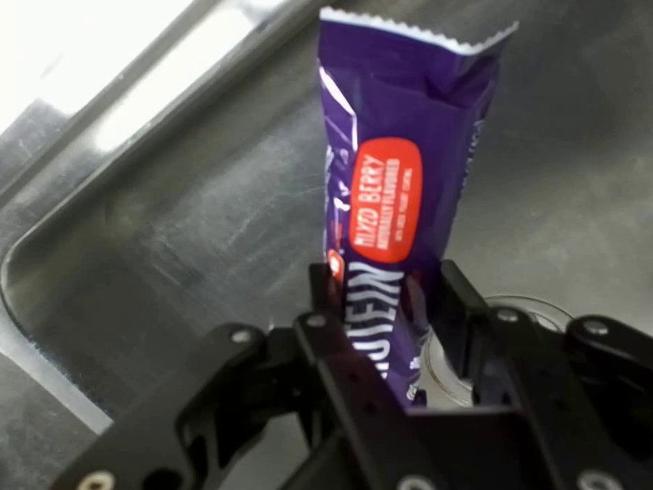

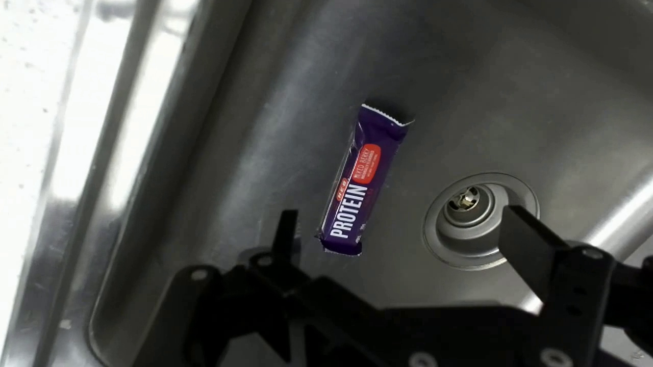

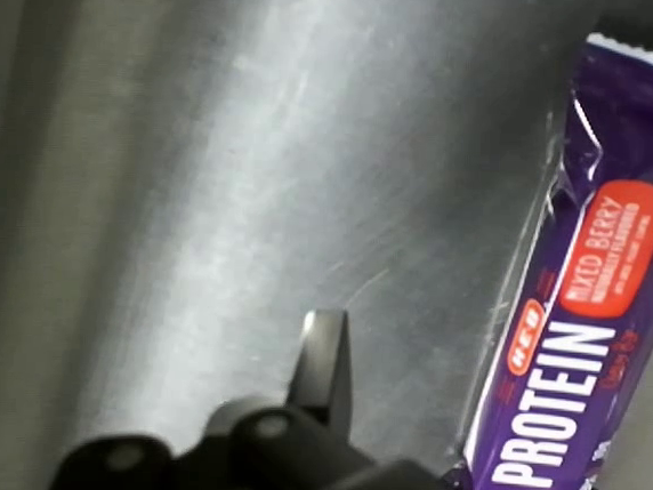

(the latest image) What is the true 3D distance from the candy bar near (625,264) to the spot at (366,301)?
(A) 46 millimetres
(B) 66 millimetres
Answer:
(B)
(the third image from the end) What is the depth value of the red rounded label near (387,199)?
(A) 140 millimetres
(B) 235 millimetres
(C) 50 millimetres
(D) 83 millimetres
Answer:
(A)
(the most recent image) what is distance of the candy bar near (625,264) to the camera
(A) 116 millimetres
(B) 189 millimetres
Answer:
(B)
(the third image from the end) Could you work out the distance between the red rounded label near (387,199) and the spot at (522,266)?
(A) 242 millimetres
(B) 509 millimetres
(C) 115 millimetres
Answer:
(A)
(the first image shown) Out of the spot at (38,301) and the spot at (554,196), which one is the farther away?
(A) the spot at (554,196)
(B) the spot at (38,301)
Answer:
(A)
